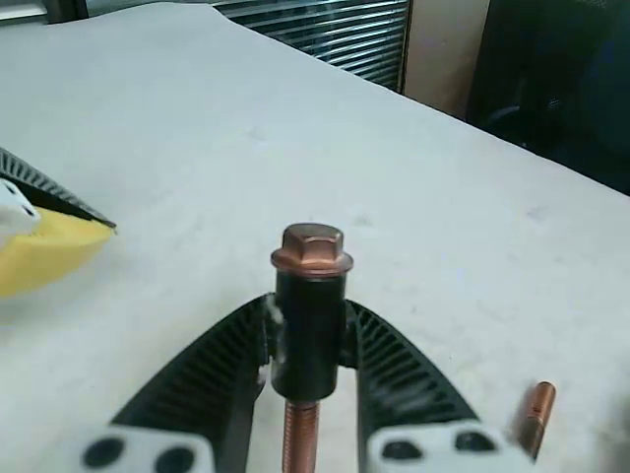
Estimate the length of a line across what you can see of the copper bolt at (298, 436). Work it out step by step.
True span ≈ 1.0 cm
Endpoints: (283, 436), (317, 438)
Apparent span = √((317 − 283)² + (438 − 436)²) = 34 px
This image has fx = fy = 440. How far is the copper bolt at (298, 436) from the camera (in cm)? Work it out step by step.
Depth = focal length × true span / apparent span = 440 × 1.0 / 34 = 12.9 cm
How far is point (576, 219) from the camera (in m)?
0.354
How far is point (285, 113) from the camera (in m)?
0.443
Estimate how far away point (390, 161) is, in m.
0.395
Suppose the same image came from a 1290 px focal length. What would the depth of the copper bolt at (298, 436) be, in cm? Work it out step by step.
Depth = focal length × true span / apparent span = 1290 × 1.0 / 34 = 37.9 cm
